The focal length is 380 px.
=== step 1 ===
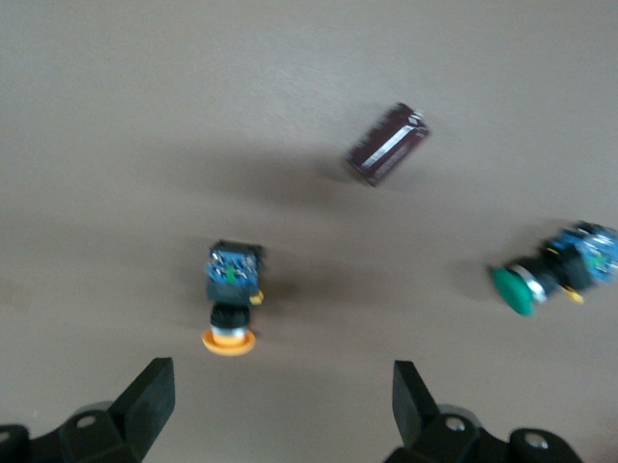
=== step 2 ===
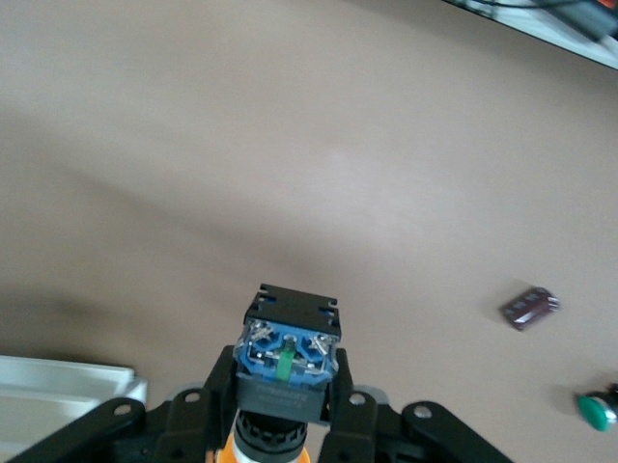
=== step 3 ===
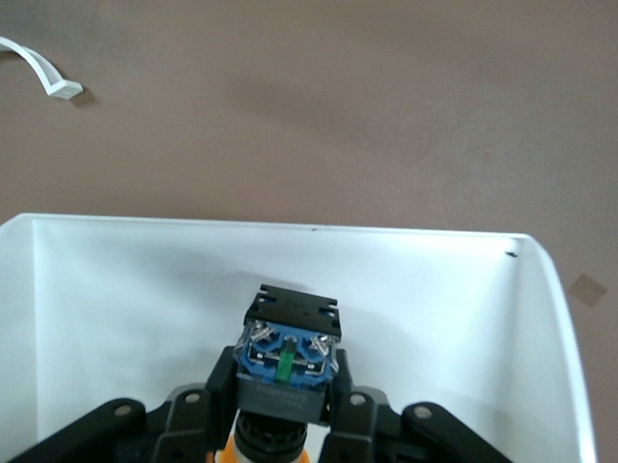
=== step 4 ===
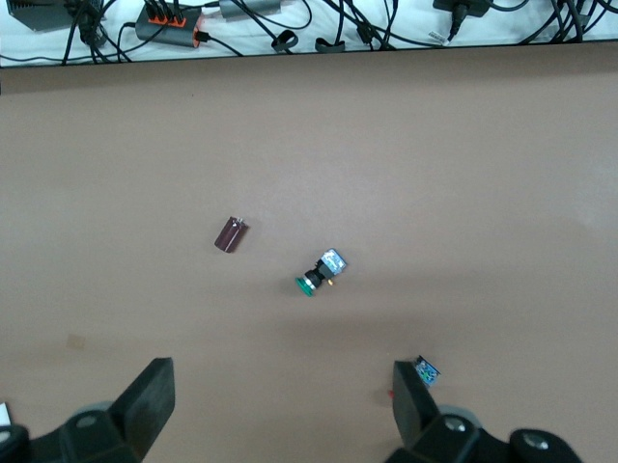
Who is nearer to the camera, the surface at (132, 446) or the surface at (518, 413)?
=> The surface at (132, 446)
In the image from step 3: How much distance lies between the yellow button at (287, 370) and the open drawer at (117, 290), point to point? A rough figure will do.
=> 6in
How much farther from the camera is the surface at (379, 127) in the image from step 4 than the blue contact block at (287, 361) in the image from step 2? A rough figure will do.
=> 18in
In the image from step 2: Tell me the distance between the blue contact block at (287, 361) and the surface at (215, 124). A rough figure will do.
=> 15in
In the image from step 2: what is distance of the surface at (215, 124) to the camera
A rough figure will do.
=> 18in
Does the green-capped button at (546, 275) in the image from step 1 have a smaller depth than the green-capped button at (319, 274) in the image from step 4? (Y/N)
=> Y
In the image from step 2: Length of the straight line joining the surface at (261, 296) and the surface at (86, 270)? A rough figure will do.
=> 16in
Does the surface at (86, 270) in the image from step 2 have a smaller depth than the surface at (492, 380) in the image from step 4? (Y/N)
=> Y
